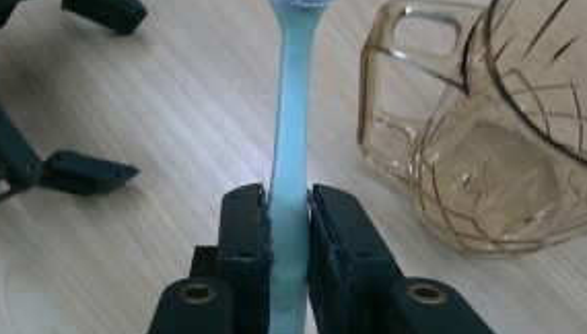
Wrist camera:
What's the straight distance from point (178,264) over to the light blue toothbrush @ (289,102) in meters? 0.127 metres
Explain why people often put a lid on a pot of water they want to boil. A lid traps heat, so the water boils sooner.
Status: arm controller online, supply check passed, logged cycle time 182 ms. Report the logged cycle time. 182 ms
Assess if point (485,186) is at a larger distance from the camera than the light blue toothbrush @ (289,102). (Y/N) Y
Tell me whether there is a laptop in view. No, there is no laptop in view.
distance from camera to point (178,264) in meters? 0.200 metres
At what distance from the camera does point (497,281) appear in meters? 0.200 metres
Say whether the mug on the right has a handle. Yes, the mug on the right has a handle.
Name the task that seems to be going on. Moving a light blue, long-handled object
